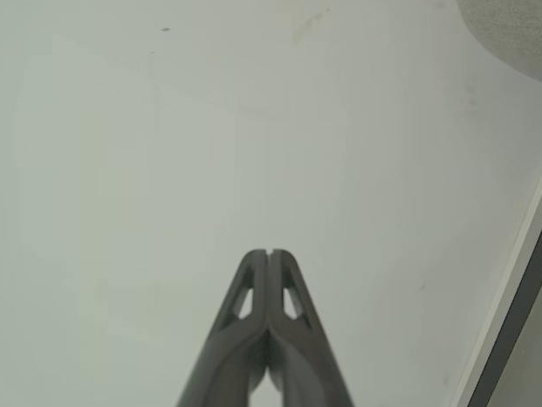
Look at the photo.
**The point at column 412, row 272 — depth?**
0.646 m

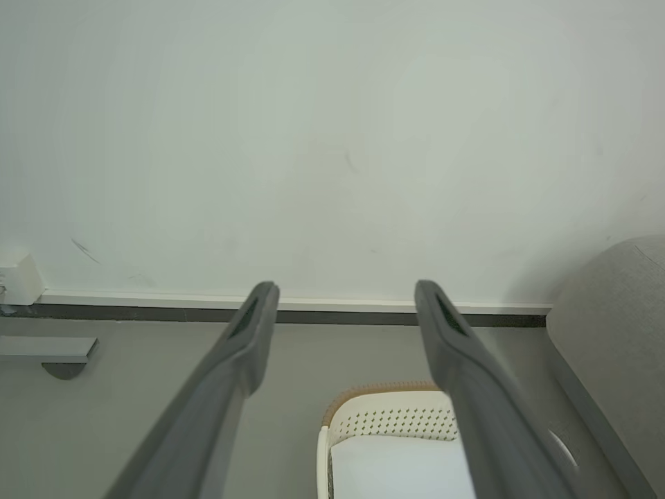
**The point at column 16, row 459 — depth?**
0.475 m

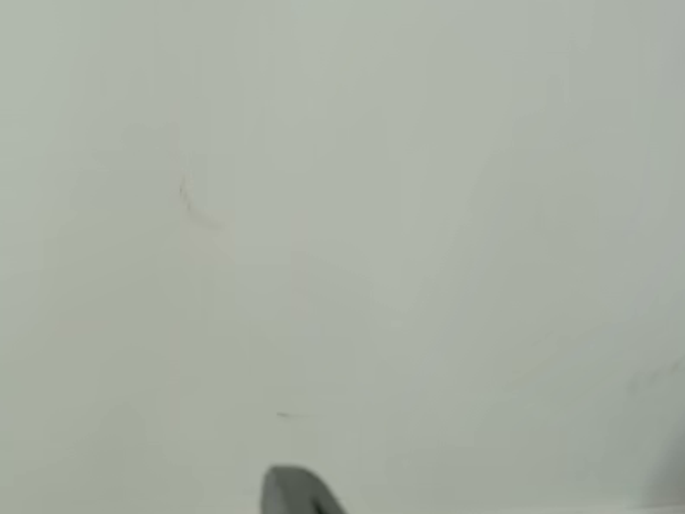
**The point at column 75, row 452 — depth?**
0.632 m

